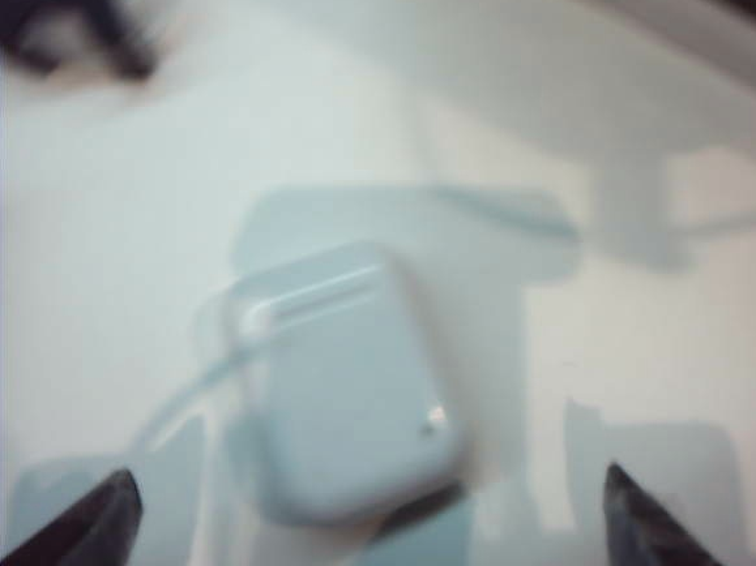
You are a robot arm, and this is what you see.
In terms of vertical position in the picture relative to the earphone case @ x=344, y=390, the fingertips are further down.
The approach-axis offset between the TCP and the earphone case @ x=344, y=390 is 0.038 meters.
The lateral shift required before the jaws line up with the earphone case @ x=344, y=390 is 0.010 meters to the left.
